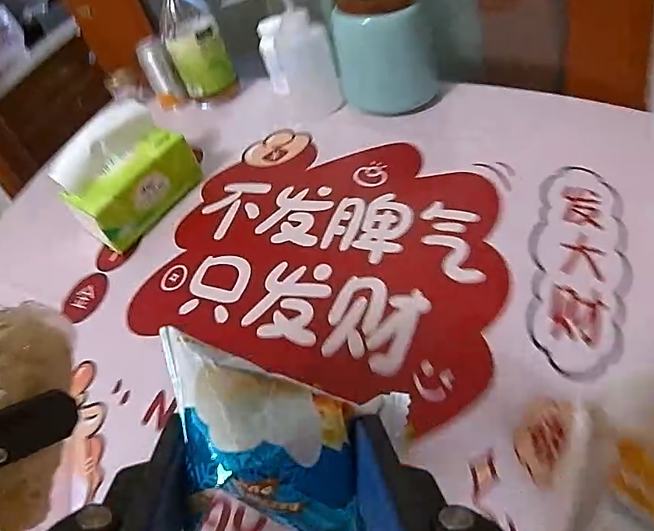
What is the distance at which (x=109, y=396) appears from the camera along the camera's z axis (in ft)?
1.174

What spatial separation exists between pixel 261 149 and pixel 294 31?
0.470ft

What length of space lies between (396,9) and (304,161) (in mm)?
193

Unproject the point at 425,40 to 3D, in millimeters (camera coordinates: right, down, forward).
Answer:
(112, -244, 472)

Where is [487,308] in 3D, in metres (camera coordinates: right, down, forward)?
(0.121, 0.031, 0.343)

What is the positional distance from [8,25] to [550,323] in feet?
5.416

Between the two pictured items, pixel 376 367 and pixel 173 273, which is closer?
pixel 376 367

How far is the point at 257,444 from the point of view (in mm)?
101

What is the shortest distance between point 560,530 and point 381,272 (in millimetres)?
237

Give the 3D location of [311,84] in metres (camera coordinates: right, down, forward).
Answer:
(-0.015, -0.213, 0.533)

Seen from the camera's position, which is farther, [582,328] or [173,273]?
[173,273]

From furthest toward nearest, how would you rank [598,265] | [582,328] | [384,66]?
[384,66] → [598,265] → [582,328]

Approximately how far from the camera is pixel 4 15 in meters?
1.132

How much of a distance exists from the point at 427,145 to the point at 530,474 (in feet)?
1.099

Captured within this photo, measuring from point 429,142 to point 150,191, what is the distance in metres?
0.295

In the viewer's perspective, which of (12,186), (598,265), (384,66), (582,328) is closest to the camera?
(582,328)

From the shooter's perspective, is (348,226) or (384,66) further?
(384,66)

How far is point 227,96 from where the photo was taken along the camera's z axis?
0.632 metres

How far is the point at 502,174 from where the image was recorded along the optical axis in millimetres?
431

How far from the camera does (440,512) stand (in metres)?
0.076

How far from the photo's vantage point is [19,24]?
4.053ft

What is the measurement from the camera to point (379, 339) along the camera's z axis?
1.135ft

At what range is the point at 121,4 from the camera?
0.627 m
